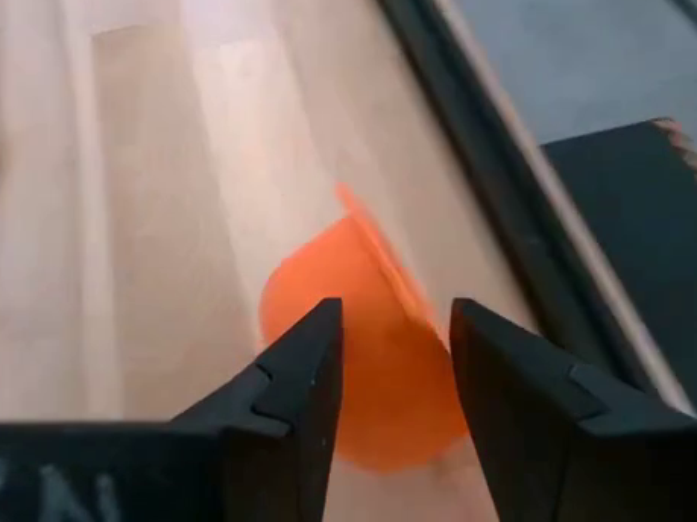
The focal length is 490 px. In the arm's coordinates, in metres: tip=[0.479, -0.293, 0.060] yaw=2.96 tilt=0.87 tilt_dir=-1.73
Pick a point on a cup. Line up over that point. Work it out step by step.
Cup: at (369, 361)
Where the gripper would land: (399, 331)
Error right in the image ≈ -0.007 m
Error up in the image ≈ -0.007 m
Image right, in the arm's axes = (cos(yaw), sin(yaw)) = (cos(2.96), sin(2.96)) = (-0.984, 0.181)
Image up, in the arm's axes = (-sin(yaw), cos(yaw)) = (-0.181, -0.984)
Move = error right × image right + error up × image up = -0.007 × (-0.984, 0.181) + (-0.007) × (-0.181, -0.984) = (0.008, 0.006) m
New position = tip + move = (0.479, -0.293) + (0.008, 0.006) = (0.487, -0.287) m
Distance to move = √(0.008² + 0.006²) = 0.010 m
Lined up already (within 0.02 m)? 0.010 < 0.02, so yes
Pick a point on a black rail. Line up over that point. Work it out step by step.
Black rail: at (477, 143)
Where the gripper would land: (399, 331)
Error right in the image ≈ 0.038 m
Error up in the image ≈ 0.094 m
Image right, in the arm's axes = (cos(yaw), sin(yaw)) = (cos(2.96), sin(2.96)) = (-0.984, 0.181)
Image up, in the arm's axes = (-sin(yaw), cos(yaw)) = (-0.181, -0.984)
Move = error right × image right + error up × image up = 0.038 × (-0.984, 0.181) + 0.094 × (-0.181, -0.984) = (-0.054, -0.086) m
New position = tip + move = (0.479, -0.293) + (-0.054, -0.086) = (0.425, -0.379) m
Distance to move = √((-0.054)² + (-0.086)²) = 0.102 m
Lined up already (within 0.02 m)? 0.102 ≥ 0.02, so no
